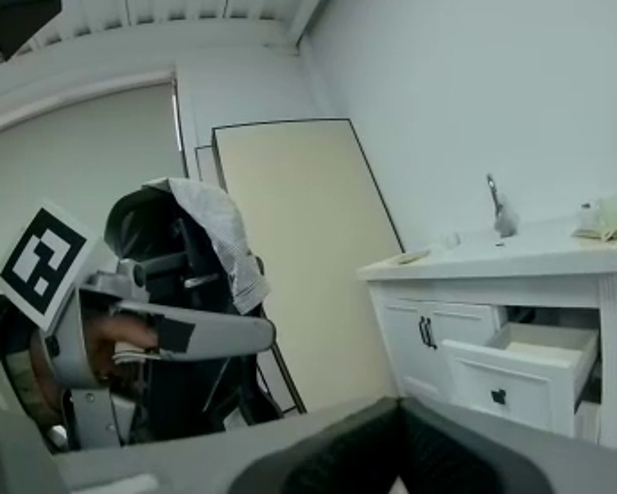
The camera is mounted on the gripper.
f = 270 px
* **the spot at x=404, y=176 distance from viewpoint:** 1.44 m
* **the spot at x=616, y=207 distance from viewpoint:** 0.43 m
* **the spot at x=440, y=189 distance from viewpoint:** 1.21 m
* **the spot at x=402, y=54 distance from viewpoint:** 1.22 m
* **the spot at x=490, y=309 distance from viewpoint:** 0.60 m
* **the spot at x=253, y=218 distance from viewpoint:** 1.46 m
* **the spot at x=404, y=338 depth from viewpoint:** 1.03 m
